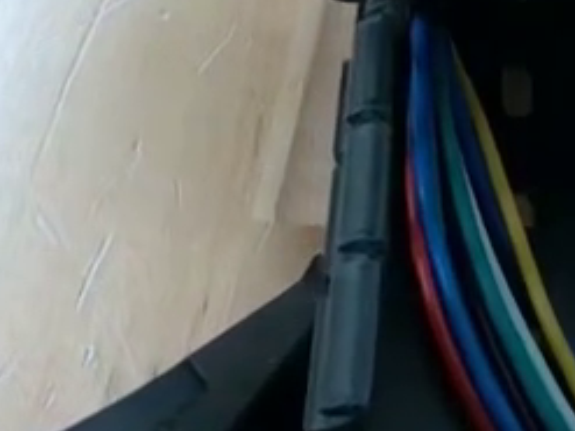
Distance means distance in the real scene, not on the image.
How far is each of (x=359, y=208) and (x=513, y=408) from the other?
0.116 ft

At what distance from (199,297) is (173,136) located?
30 millimetres

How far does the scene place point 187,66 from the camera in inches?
5.47

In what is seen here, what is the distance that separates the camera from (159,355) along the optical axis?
0.114 m

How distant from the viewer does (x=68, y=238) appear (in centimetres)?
12.5

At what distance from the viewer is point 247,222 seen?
122mm

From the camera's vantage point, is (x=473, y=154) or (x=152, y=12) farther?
(x=152, y=12)

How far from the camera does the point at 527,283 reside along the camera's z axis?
0.096m

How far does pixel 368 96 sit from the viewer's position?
0.261ft

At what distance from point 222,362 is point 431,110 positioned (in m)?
0.045

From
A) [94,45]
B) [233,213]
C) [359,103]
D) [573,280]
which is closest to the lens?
[359,103]

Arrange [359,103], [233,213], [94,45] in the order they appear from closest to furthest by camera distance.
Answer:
[359,103] → [233,213] → [94,45]

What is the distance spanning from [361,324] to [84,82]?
0.087 metres

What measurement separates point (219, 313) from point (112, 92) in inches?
1.82

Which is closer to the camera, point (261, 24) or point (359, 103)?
point (359, 103)

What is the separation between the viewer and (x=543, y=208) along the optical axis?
108 mm

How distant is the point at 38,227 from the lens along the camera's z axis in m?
0.127

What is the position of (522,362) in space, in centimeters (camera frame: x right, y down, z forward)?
(2.8, 1.8, 8.8)

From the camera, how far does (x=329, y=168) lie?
0.126 meters

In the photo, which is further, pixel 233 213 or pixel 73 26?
pixel 73 26

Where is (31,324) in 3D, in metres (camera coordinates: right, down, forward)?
(-0.035, 0.015, 0.119)

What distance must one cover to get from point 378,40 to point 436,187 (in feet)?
0.082

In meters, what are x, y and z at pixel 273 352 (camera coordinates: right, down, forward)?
(-0.001, 0.014, 0.079)
